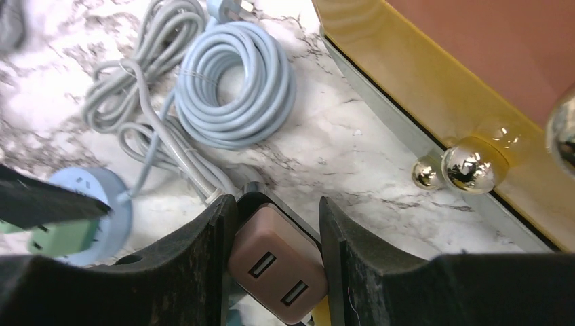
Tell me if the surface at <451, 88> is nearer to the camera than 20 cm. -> yes
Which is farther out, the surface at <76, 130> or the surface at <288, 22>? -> the surface at <76, 130>
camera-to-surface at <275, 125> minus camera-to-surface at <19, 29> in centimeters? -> -11.0 cm
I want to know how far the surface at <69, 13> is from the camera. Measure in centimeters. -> 36.7 cm
